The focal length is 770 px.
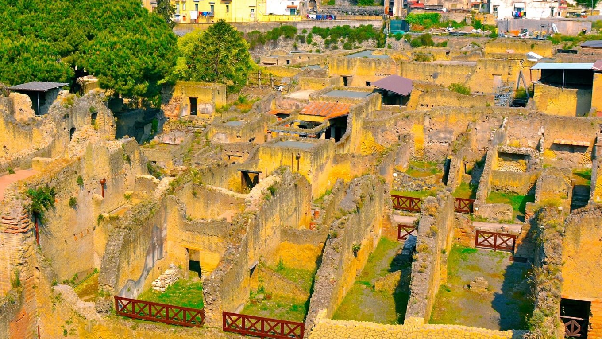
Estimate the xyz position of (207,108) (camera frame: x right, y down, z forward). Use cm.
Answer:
(-446, -289, 3647)

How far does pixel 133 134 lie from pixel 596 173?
846 inches

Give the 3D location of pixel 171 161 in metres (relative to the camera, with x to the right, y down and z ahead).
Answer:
(-4.44, -0.26, 26.26)

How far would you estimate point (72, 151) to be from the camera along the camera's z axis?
18853mm

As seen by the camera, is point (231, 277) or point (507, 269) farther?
point (507, 269)

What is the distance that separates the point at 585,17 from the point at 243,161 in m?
38.8

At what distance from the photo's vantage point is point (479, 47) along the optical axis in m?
46.1

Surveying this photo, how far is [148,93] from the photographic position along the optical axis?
35291 mm

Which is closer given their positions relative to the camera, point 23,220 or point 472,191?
point 23,220

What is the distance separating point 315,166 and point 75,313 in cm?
1089

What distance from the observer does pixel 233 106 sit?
36.8 m

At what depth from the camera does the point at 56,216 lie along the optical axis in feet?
56.1

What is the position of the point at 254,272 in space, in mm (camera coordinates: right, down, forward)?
(-1108, 2454, 18433)

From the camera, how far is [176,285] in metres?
18.8

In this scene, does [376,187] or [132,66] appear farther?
[132,66]

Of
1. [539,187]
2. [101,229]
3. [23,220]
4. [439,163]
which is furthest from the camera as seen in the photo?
[439,163]

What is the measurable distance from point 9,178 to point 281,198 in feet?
22.0

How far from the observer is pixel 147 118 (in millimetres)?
37740

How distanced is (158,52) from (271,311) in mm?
21118

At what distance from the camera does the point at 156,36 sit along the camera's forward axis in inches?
1478

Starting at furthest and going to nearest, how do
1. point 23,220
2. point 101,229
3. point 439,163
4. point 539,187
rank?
point 439,163
point 539,187
point 101,229
point 23,220

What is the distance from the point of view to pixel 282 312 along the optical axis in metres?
17.6

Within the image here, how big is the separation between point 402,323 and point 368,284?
2.72 metres
